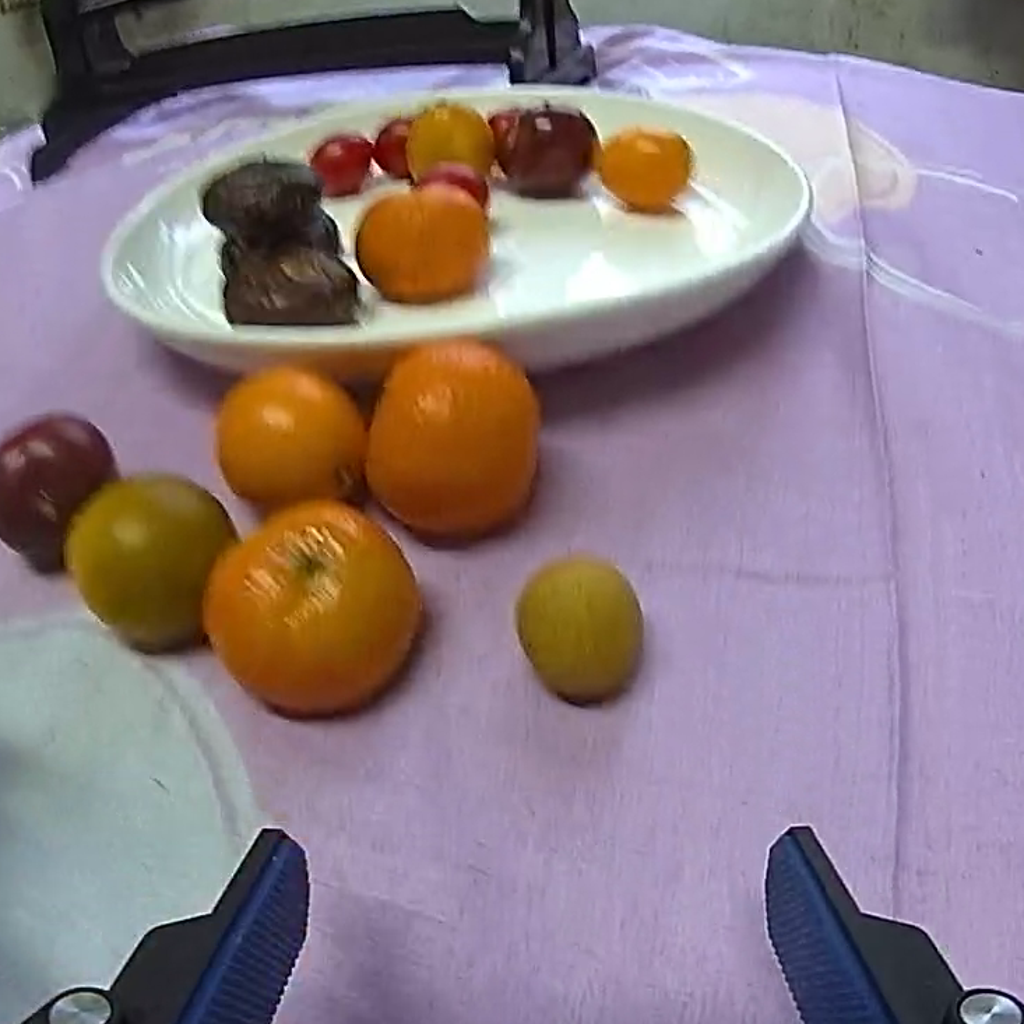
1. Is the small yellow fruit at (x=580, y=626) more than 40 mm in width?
No
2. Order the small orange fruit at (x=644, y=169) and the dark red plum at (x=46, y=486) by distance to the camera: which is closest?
Comparing the small orange fruit at (x=644, y=169) and the dark red plum at (x=46, y=486), the smaller distance from the camera belongs to the dark red plum.
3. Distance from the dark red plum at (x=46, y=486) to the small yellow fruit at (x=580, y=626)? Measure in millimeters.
The small yellow fruit at (x=580, y=626) and the dark red plum at (x=46, y=486) sit about 139 mm from each other.
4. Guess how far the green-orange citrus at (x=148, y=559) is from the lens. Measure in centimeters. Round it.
Looking through the camera, the green-orange citrus at (x=148, y=559) is about 17 cm away.
